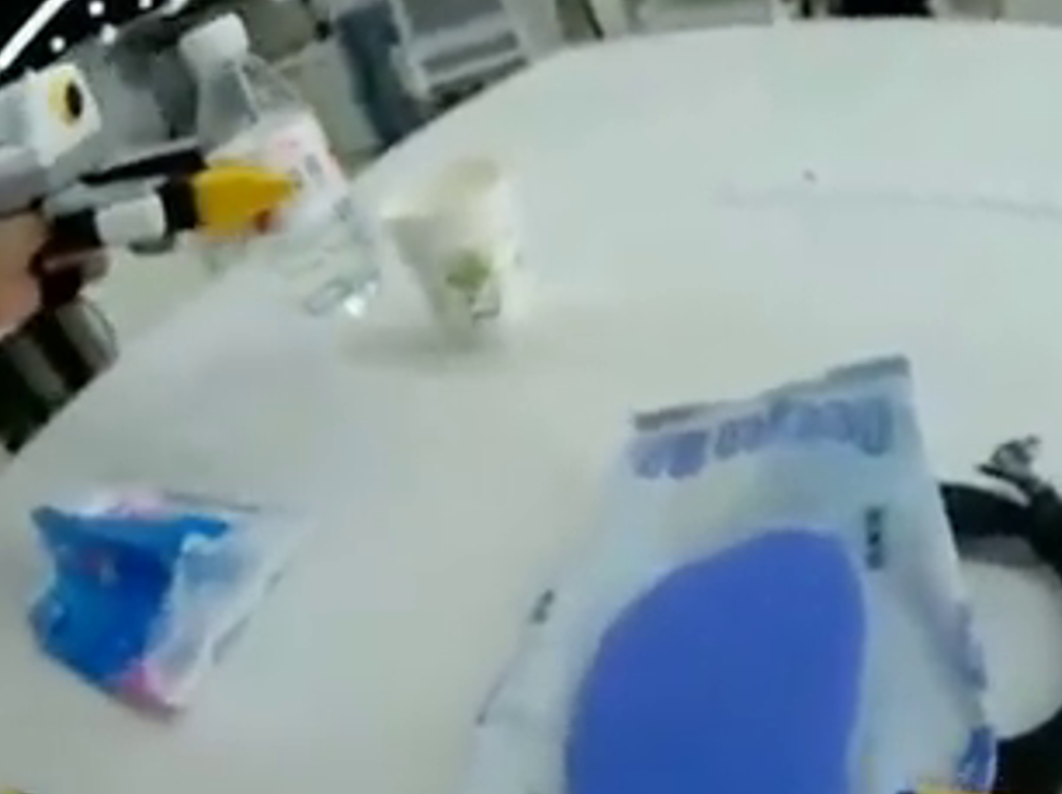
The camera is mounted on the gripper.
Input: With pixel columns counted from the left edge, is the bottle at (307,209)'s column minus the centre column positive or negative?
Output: negative
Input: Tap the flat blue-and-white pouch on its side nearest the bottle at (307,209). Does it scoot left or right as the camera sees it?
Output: right
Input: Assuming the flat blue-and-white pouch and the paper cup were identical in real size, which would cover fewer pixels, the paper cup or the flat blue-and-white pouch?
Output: the paper cup
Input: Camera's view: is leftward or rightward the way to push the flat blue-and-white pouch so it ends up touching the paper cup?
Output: leftward
